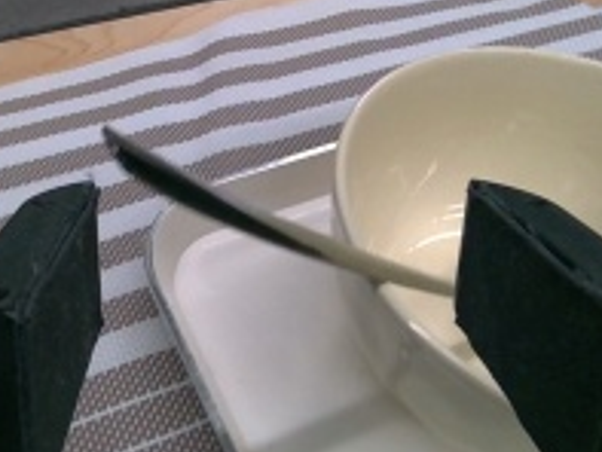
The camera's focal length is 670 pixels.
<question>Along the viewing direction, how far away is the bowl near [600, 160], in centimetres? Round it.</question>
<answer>The bowl near [600, 160] sits about 21 cm away.</answer>
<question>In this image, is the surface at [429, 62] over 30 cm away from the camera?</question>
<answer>No</answer>
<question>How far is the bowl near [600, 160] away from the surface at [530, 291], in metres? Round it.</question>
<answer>Estimated: 0.14 m.</answer>
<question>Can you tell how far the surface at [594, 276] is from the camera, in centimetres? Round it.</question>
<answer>Around 8 cm.</answer>
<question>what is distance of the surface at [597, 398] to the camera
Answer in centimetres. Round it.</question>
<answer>8 cm, roughly.</answer>
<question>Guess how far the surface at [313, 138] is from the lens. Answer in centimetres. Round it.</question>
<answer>It's 27 cm away.</answer>
